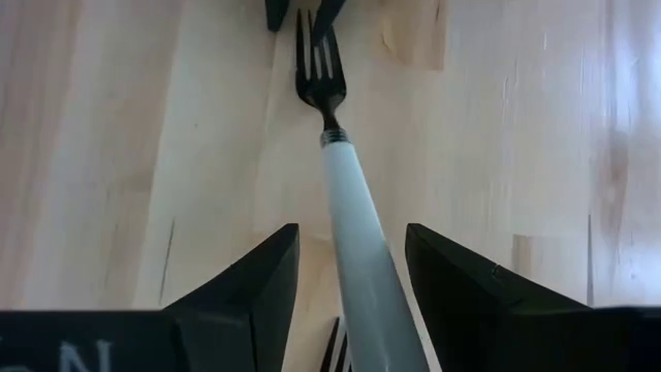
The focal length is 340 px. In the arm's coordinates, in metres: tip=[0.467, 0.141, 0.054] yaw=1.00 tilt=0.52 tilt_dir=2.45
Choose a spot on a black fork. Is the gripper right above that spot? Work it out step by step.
Black fork: pixel (320, 87)
Where the gripper would land: (344, 238)
Error right in the picture ≈ -0.012 m
Error up in the picture ≈ 0.071 m
Picture right, in the arm's axes = (cos(yaw), sin(yaw)) = (cos(1.00), sin(1.00)) = (0.540, 0.841)
Picture up, in the arm's axes = (-sin(yaw), cos(yaw)) = (-0.841, 0.540)
Move = error right * picture right + error up * picture up = -0.012 * (0.540, 0.841) + 0.071 * (-0.841, 0.540) = (-0.066, 0.028) m
Target = tip + move = (0.467, 0.141) + (-0.066, 0.028) = (0.401, 0.169) m
Length of the move = sqrt((-0.066)^2 + 0.028^2) = 0.072 m
Lined up (within 0.02 m)? 0.072 >= 0.02, so no
